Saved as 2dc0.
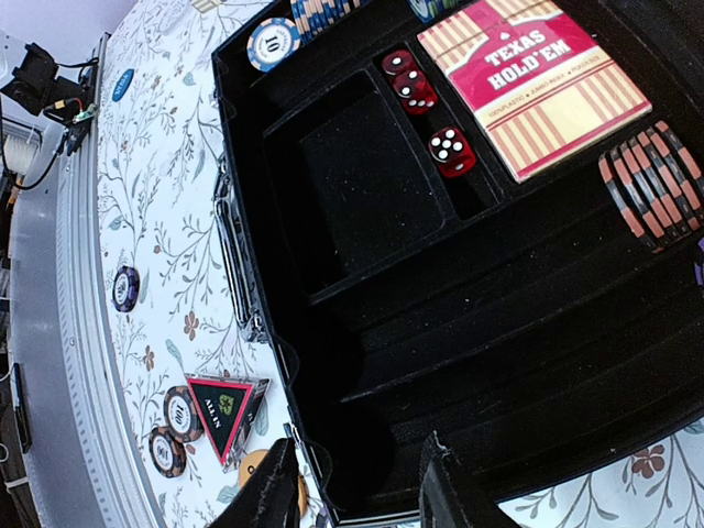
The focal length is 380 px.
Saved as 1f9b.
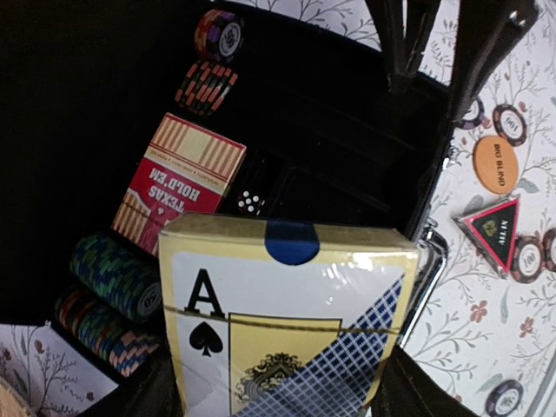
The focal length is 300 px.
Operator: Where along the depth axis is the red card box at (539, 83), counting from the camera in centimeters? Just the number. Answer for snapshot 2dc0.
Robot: 12.4
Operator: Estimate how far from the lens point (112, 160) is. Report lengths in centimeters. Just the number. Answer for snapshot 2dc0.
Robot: 35.4
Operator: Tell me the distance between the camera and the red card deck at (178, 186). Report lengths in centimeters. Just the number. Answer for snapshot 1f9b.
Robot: 18.4
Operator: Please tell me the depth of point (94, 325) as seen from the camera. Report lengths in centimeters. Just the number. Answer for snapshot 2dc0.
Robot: 31.3
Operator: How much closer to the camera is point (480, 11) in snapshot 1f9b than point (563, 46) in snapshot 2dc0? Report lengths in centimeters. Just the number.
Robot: 4.3
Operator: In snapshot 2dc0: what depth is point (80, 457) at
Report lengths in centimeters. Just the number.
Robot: 30.7
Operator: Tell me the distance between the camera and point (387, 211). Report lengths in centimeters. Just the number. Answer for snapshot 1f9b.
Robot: 17.5
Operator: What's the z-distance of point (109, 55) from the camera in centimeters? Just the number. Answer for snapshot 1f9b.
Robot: 16.8
